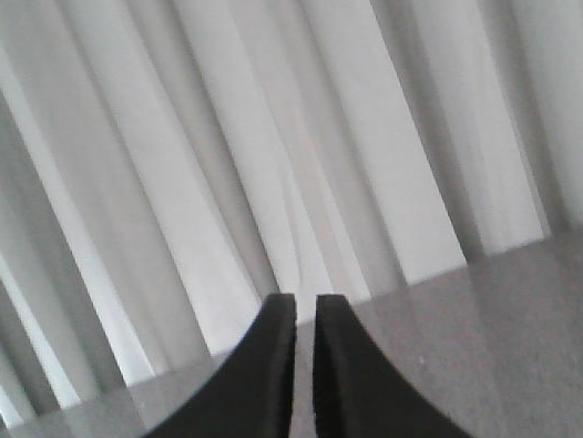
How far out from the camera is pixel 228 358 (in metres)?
0.087

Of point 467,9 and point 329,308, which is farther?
point 467,9

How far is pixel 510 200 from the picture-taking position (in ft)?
2.597

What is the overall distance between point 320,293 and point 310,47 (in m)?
0.355

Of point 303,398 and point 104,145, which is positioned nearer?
point 303,398

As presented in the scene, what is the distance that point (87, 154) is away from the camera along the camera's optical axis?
2.575 feet

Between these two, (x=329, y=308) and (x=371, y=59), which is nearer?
(x=329, y=308)

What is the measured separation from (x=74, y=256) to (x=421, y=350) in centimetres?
50.8

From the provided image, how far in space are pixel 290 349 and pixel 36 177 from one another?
806 mm

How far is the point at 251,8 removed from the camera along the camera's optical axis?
28.27 inches

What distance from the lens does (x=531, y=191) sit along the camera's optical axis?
31.22 inches

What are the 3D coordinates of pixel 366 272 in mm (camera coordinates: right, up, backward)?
(113, -80, -825)

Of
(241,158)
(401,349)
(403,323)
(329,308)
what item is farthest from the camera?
(241,158)

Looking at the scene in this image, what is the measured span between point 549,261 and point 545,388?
0.279m

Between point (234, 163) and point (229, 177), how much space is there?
24 millimetres

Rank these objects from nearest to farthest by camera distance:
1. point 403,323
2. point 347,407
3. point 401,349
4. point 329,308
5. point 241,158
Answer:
point 347,407, point 329,308, point 401,349, point 403,323, point 241,158

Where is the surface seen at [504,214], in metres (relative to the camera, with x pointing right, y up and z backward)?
(0.313, 0.007, -0.798)

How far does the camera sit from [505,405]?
48.7 centimetres

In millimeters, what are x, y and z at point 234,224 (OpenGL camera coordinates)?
(-85, -8, -815)

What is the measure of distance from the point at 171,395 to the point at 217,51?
0.471 metres

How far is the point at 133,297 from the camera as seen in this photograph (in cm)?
83.2

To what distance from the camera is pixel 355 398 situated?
75 mm

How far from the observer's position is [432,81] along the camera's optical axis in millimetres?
772
